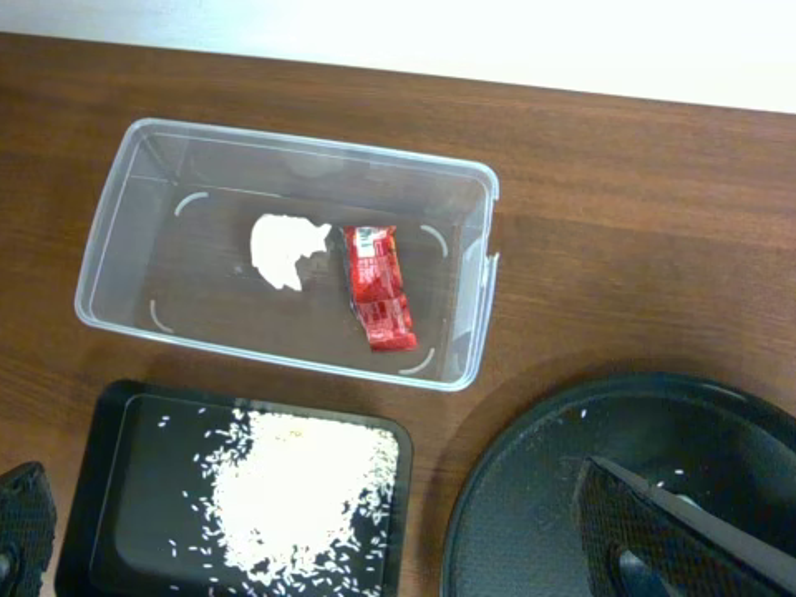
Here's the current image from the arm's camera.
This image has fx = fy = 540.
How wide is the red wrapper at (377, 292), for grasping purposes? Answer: approx. 0.048 metres
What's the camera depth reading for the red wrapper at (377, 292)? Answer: approx. 0.499 metres
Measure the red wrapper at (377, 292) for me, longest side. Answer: approx. 0.118 metres
